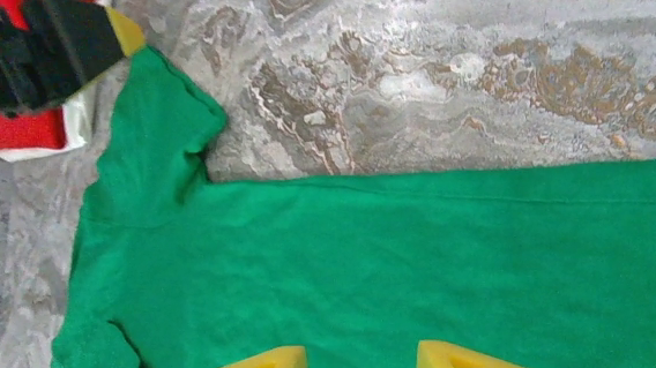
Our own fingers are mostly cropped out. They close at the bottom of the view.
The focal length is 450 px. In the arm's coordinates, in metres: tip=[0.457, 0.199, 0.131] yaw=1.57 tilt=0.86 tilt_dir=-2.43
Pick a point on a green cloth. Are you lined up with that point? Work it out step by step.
Green cloth: at (578, 273)
Spot straight below the gripper: (527, 317)
Offset right in the picture ≈ 0.020 m
Offset up in the picture ≈ 0.016 m
Picture right, in the arm's axes = (cos(yaw), sin(yaw)) = (cos(1.57), sin(1.57)) = (0.001, 1.000)
Picture up, in the arm's axes = (-sin(yaw), cos(yaw)) = (-1.000, 0.001)
Move = offset right × picture right + offset up × picture up = 0.020 × (0.001, 1.000) + 0.016 × (-1.000, 0.001) = (-0.016, 0.020) m
New position = tip + move = (0.457, 0.199) + (-0.016, 0.020) = (0.441, 0.219) m
Distance to move = √((-0.016)² + 0.020²) = 0.026 m
Lined up (within 0.02 m)? 0.026 ≥ 0.02, so no
